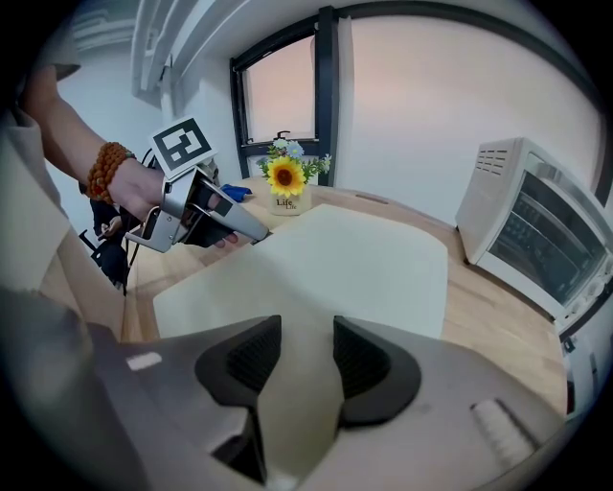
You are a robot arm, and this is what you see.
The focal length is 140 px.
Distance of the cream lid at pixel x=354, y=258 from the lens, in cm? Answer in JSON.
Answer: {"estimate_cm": 15.5}
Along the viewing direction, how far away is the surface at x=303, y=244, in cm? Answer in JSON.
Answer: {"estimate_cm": 17.7}
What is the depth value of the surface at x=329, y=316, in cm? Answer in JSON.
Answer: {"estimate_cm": 11.9}
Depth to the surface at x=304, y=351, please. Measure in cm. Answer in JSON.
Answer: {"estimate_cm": 10.1}
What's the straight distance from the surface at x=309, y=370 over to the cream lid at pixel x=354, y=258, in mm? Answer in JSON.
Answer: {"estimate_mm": 116}
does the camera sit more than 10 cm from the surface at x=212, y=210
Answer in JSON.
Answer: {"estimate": true}
